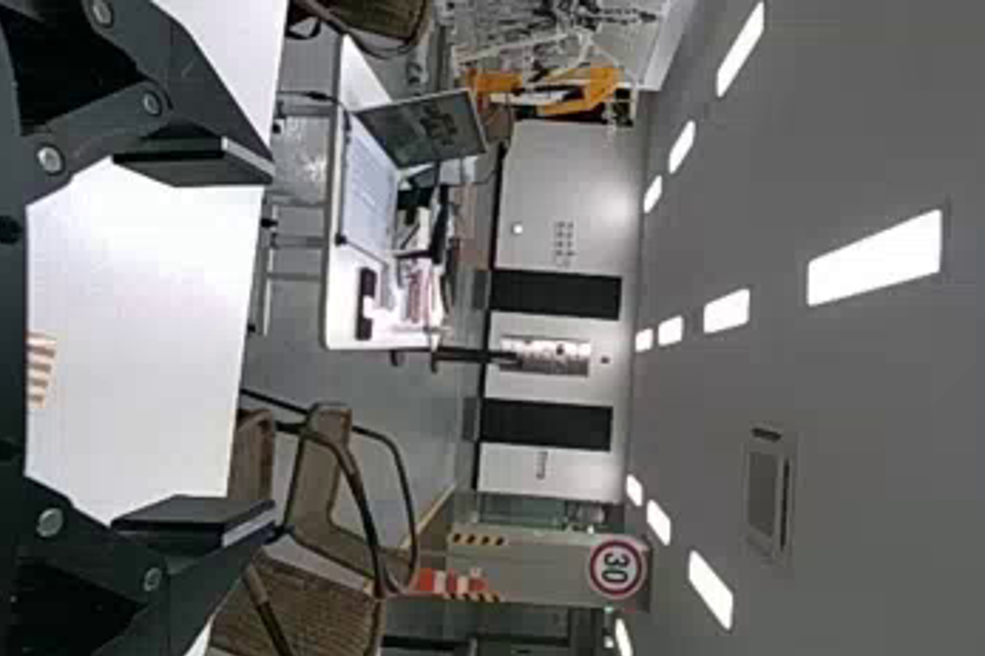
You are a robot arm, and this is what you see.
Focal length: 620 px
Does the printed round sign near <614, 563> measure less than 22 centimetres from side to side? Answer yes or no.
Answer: No.
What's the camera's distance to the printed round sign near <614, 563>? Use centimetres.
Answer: 472.2 centimetres.
